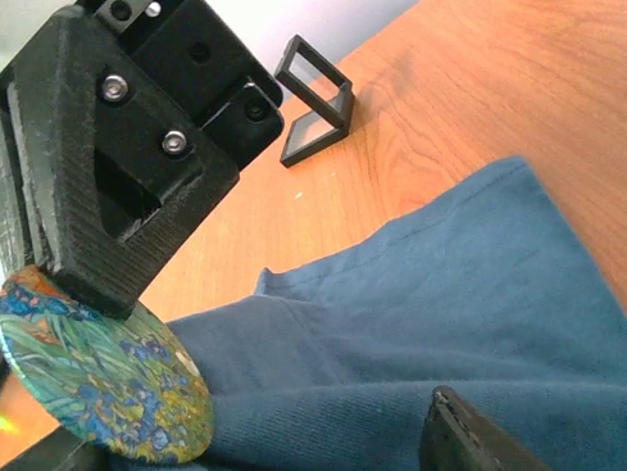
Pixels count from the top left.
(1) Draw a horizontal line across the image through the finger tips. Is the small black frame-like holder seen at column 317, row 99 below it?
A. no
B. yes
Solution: A. no
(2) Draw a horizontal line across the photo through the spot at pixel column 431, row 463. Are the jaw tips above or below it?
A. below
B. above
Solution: B. above
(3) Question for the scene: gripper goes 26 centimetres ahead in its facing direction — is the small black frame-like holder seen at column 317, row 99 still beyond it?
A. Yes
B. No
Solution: A. Yes
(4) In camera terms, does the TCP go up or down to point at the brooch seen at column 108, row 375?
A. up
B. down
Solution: A. up
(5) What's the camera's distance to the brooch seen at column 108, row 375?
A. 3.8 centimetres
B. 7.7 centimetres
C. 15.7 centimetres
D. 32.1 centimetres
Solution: B. 7.7 centimetres
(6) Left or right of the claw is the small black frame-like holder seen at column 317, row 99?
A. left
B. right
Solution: B. right
